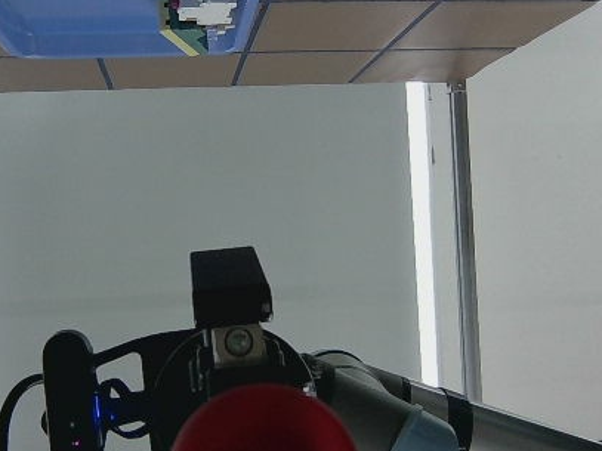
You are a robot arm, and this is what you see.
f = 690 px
**Question:** Taking depth into account, what's the distance between pixel column 82, row 17 and pixel column 27, row 190?
**Answer:** I'd say 156.8 cm.

**Question:** Guess how far pixel column 444, row 67 is from the lens.
**Answer:** Approximately 135.7 cm.

**Question:** Need the farther of pixel column 82, row 17 and pixel column 286, row 389 from the camera.
**Answer:** Pixel column 82, row 17 sits farther back.

**Question:** Guess how far pixel column 59, row 43 is from the lens.
**Answer:** Maybe 97.6 cm.

**Question:** How far away from the viewer does pixel column 366, row 80 sit?
**Answer:** It's about 142.2 cm away.

**Question:** Range to pixel column 27, row 190?
**Answer:** Pixel column 27, row 190 sits about 232.7 cm away.

**Question:** Let me know the depth of pixel column 124, row 52.
**Answer:** 99.9 cm or so.

